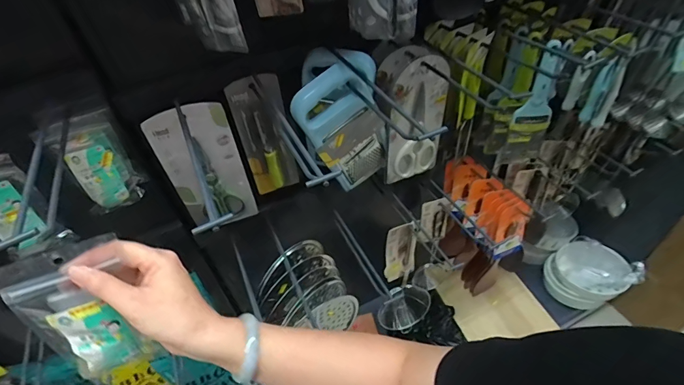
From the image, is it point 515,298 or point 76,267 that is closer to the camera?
point 76,267

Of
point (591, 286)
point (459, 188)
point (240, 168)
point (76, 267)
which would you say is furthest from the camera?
point (591, 286)

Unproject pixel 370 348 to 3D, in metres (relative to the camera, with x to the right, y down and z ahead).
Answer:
(0.028, 0.153, 0.372)

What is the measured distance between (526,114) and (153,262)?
0.727m

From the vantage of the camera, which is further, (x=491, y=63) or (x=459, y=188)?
(x=459, y=188)

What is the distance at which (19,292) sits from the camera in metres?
0.304

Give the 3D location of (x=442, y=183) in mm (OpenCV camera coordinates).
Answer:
(279, -24, 1055)

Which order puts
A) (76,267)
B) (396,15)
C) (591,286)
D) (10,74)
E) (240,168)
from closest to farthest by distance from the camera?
(76,267), (396,15), (10,74), (240,168), (591,286)

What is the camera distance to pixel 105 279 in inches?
12.36

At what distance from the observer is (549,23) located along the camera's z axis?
72.4cm

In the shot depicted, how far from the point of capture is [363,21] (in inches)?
17.94

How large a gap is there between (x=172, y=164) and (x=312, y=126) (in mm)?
237

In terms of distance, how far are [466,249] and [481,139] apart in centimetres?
35.6

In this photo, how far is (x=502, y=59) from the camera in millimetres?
685

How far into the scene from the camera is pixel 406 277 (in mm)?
1008

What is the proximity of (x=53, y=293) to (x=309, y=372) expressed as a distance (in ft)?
0.750

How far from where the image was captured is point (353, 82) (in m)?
0.576

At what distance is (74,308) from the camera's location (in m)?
0.323

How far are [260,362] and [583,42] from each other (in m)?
0.789

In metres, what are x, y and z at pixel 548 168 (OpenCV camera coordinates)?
(0.534, -0.062, 0.986)

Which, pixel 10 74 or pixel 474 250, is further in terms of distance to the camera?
pixel 474 250

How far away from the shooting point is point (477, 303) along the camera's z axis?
1.458 m

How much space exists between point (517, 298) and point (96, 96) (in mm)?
1530
